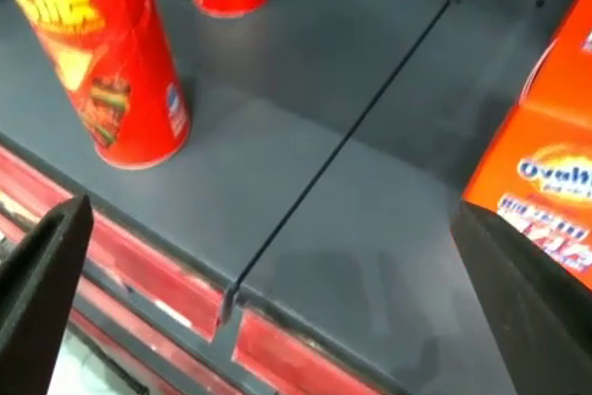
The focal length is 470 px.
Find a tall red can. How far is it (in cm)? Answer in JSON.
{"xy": [86, 5], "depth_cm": 21.2}
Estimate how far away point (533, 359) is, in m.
0.088
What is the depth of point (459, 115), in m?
0.320
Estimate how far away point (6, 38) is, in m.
0.410
